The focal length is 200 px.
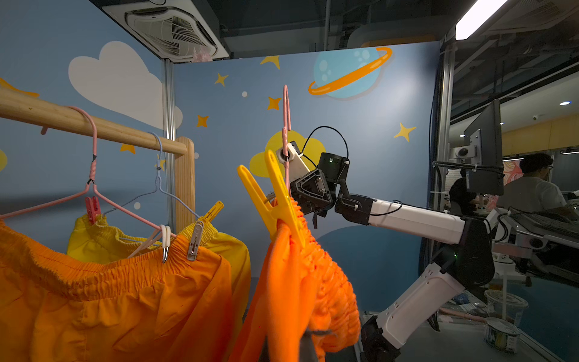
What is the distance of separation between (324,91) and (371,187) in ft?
1.214

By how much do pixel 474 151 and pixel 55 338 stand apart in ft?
3.326

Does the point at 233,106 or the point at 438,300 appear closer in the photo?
the point at 438,300

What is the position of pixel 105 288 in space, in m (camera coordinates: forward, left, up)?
(0.266, 0.237, -0.113)

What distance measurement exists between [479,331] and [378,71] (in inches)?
36.13

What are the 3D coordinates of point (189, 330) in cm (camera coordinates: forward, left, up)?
(27.9, 13.2, -17.2)

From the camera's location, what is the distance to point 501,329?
0.631m

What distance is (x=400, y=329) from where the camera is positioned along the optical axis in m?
0.461

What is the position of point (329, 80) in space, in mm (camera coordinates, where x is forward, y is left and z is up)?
(727, -158, 388)

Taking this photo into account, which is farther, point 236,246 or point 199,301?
point 236,246

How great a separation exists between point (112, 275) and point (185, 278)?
0.302 feet

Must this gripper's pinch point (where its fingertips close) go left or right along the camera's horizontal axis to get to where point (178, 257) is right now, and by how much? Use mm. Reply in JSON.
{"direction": "left", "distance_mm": 156}

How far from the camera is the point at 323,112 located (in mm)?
741

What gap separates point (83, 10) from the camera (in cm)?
49.4

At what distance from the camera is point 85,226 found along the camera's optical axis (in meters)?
0.410

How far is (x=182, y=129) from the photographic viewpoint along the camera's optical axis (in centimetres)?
78.4

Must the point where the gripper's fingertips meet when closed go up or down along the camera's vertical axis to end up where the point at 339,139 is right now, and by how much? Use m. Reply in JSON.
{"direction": "up", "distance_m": 0.245}

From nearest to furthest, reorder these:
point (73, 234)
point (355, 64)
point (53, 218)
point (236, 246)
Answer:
point (236, 246), point (73, 234), point (53, 218), point (355, 64)

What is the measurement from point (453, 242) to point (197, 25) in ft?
7.945

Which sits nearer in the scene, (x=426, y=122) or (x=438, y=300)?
(x=438, y=300)

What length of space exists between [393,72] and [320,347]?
0.842 m

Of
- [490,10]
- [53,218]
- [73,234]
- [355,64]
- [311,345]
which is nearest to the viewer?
[311,345]

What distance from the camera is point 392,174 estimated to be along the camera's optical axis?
743mm

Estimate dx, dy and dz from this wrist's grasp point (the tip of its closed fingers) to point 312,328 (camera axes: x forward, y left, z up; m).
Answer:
(0.017, -0.015, -0.018)

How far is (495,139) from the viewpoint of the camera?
515 mm

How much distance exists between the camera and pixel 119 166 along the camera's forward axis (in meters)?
0.604

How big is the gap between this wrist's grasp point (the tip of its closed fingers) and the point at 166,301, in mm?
261
